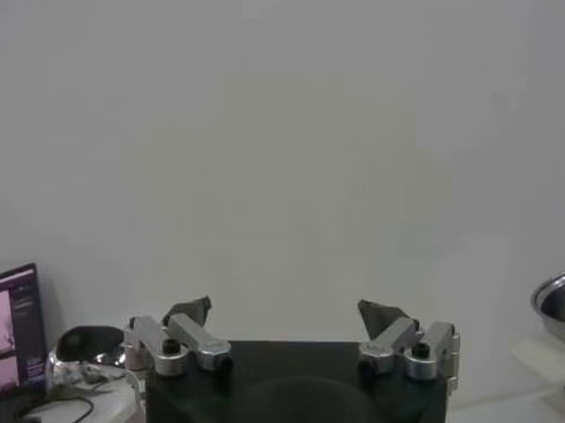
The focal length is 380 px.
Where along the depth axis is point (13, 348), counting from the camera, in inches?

28.4 inches

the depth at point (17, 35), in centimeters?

74.9 centimeters

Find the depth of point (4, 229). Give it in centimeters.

78.0 centimeters

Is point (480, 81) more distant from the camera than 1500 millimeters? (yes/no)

No

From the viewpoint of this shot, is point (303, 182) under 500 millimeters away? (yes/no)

No

